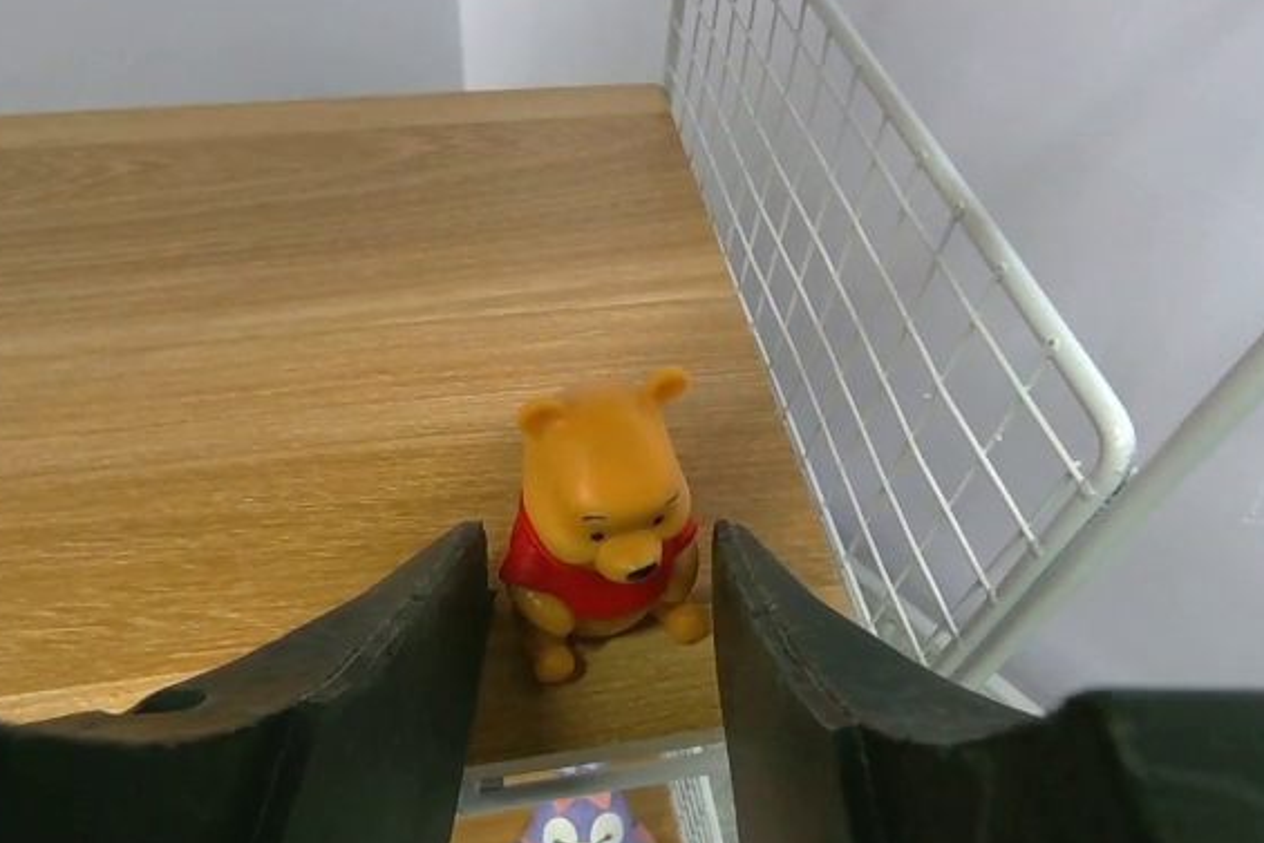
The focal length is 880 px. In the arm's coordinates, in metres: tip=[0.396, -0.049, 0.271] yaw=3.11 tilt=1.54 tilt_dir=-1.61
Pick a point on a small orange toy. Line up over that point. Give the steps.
Small orange toy: at (602, 557)
Going straight down, the gripper lands at: (596, 545)
Error right in the picture ≈ 0.001 m
Error up in the picture ≈ -0.016 m
Picture right, in the arm's axes = (cos(yaw), sin(yaw)) = (cos(3.11), sin(3.11)) = (-1.000, 0.032)
Picture up, in the arm's axes = (-sin(yaw), cos(yaw)) = (-0.032, -1.000)
Move = error right × picture right + error up × picture up = 0.001 × (-1.000, 0.032) + (-0.016) × (-0.032, -1.000) = (0.000, 0.016) m
New position = tip + move = (0.396, -0.049) + (0.000, 0.016) = (0.396, -0.033) m
Distance to move = √(0.000² + 0.016²) = 0.016 m
Lined up before the move (within 0.02 m)? 0.016 < 0.02, so yes
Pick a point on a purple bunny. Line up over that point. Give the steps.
Purple bunny: at (582, 841)
Going straight down, the gripper lands at: (596, 545)
Error right in the picture ≈ -0.004 m
Error up in the picture ≈ 0.001 m
Picture right, in the arm's axes = (cos(yaw), sin(yaw)) = (cos(3.11), sin(3.11)) = (-1.000, 0.032)
Picture up, in the arm's axes = (-sin(yaw), cos(yaw)) = (-0.032, -1.000)
Move = error right × picture right + error up × picture up = -0.004 × (-1.000, 0.032) + 0.001 × (-0.032, -1.000) = (0.004, -0.001) m
New position = tip + move = (0.396, -0.049) + (0.004, -0.001) = (0.400, -0.050) m
Distance to move = √(0.004² + (-0.001)²) = 0.004 m
Lined up before the move (within 0.02 m)? 0.004 < 0.02, so yes
